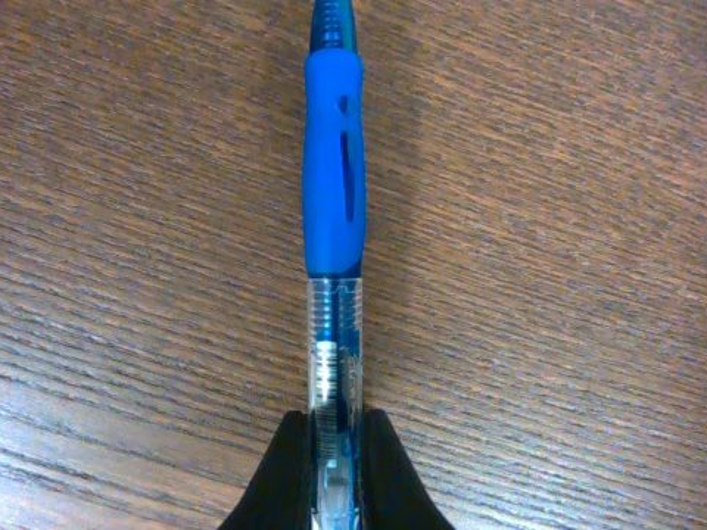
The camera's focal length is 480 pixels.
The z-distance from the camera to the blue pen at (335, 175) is eight centimetres.
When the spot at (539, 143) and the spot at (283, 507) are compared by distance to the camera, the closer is the spot at (283, 507).
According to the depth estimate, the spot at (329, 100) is eight centimetres from the camera.
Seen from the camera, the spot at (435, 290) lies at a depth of ten centimetres.
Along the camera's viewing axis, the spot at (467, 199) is ten centimetres out.
